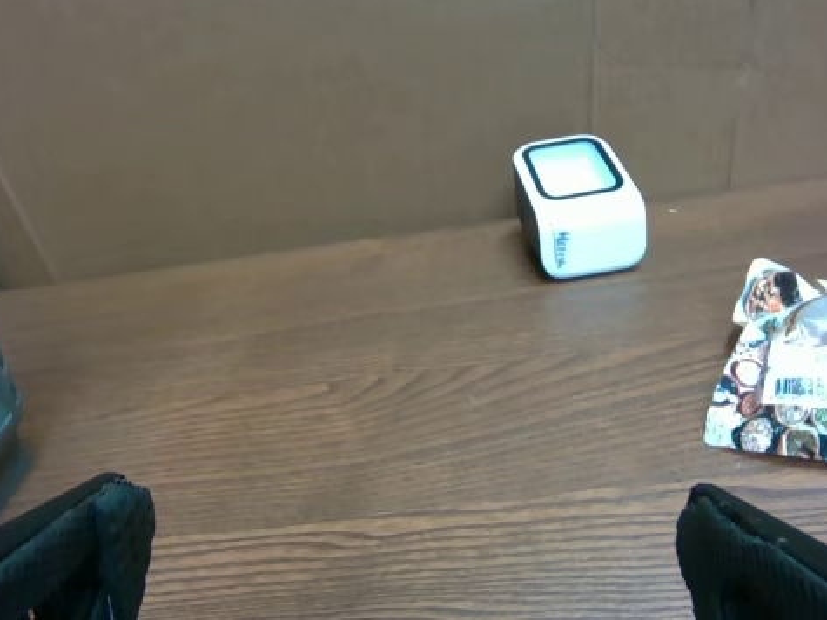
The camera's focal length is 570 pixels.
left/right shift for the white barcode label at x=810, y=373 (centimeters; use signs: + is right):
+21.6
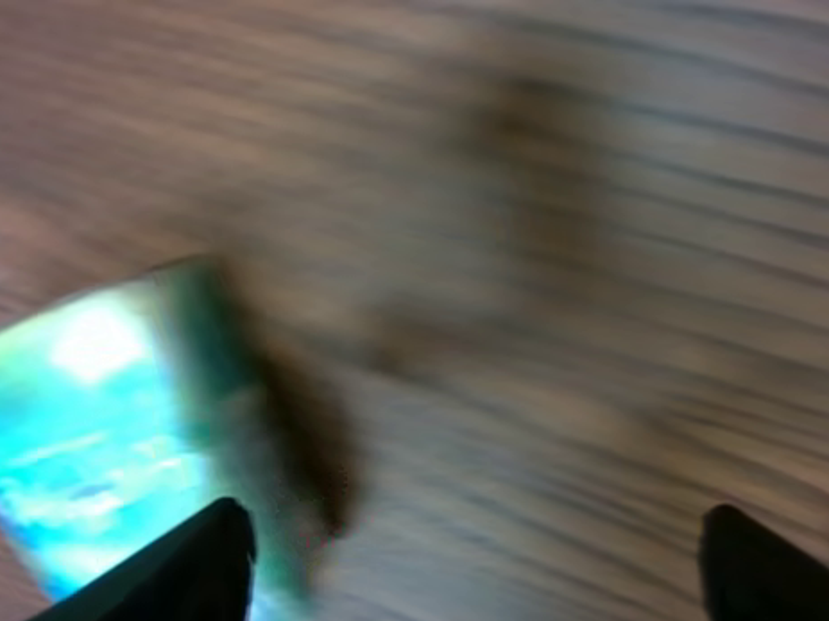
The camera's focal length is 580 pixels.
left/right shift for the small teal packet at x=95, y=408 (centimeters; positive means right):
-6.9
